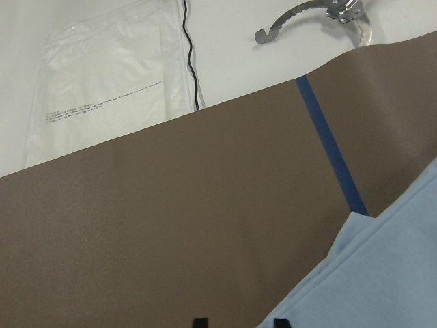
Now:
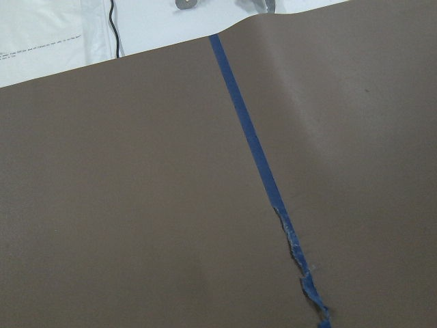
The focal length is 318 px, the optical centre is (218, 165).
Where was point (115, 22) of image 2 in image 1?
[194, 64]
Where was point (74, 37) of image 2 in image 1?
[154, 84]
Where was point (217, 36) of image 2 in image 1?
[305, 78]
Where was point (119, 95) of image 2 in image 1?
[198, 153]
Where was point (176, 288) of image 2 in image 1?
out of view
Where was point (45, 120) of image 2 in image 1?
[124, 182]
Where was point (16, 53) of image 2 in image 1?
[103, 103]
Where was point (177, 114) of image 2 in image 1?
[261, 174]
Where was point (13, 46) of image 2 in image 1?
[100, 96]
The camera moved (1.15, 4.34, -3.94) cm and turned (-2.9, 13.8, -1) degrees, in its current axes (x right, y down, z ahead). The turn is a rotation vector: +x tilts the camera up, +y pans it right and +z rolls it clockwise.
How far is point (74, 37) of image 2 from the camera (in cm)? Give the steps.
Match in image 1: (154, 84)
Lens distortion: small
With the camera's turn undone = (154, 84) rotated by (2.9, -13.8, 1) degrees = (69, 57)
Disparity in y = 57 - 37 = 20 px
Pixels from centre = 57 - 165 = -108 px
Depth = (focal length * move down - pixels from centre * move ahead) / disparity = (318 * 4.34 - (-108) * (-3.94)) / 20 = (1380.12 - 425.52) / 20 = 954.6 / 20 = 47.7 cm
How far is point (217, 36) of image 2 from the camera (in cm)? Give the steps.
Match in image 1: (305, 78)
Lens distortion: small
With the camera's turn undone = (305, 78) rotated by (2.9, -13.8, 1) degrees = (229, 65)
Disparity in y = 65 - 36 = 29 px
Pixels from centre = 65 - 165 = -100 px
Depth = (focal length * move down - pixels from centre * move ahead) / disparity = (318 * 4.34 - (-100) * (-3.94)) / 29 = (1380.12 - 394) / 29 = 986.12 / 29 = 34.0 cm
